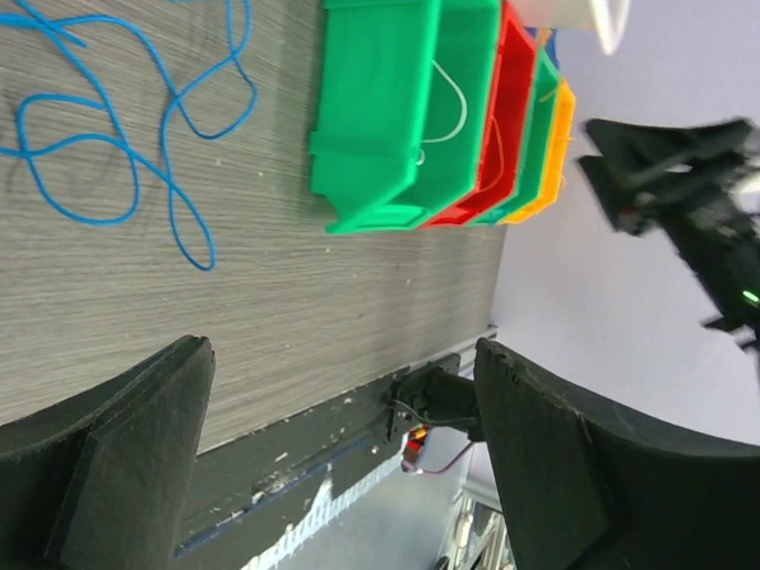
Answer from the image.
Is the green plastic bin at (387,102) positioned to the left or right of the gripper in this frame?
Right.
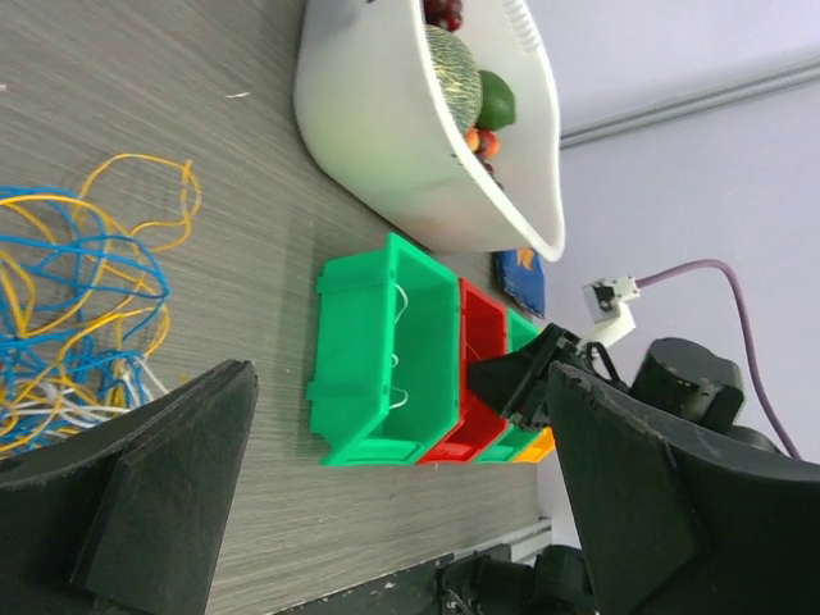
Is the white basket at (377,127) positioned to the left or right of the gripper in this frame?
Left.
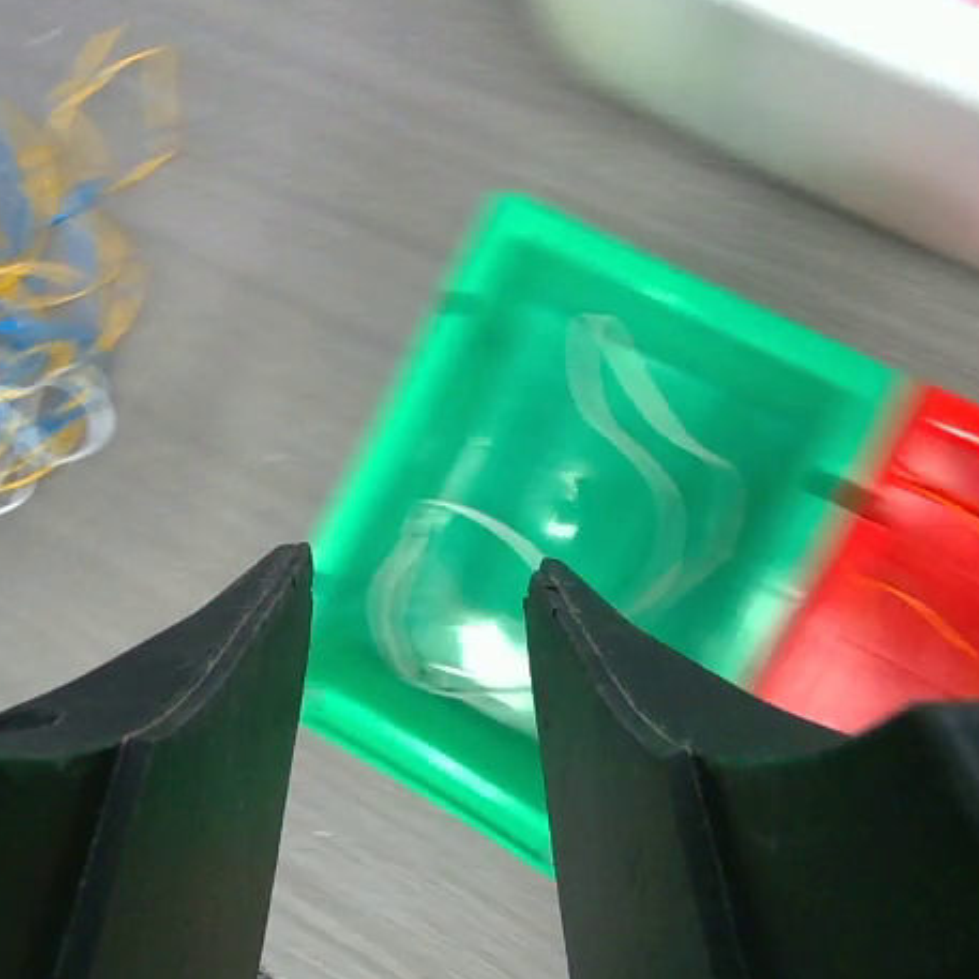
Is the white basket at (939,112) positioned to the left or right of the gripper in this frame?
Right.
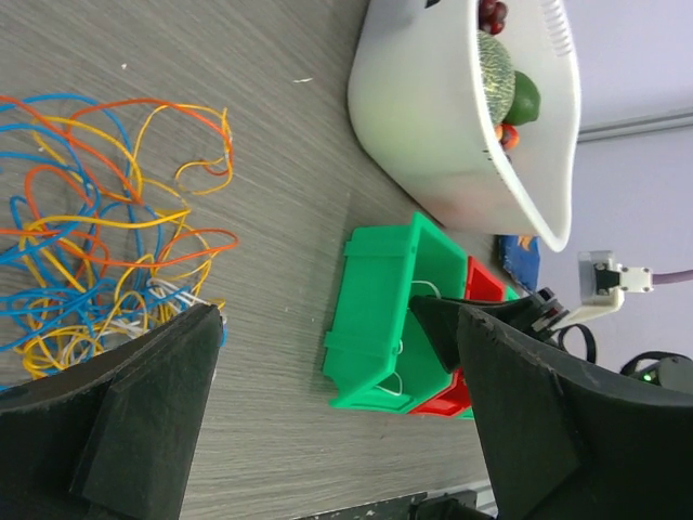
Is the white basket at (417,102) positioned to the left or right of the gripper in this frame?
Right.
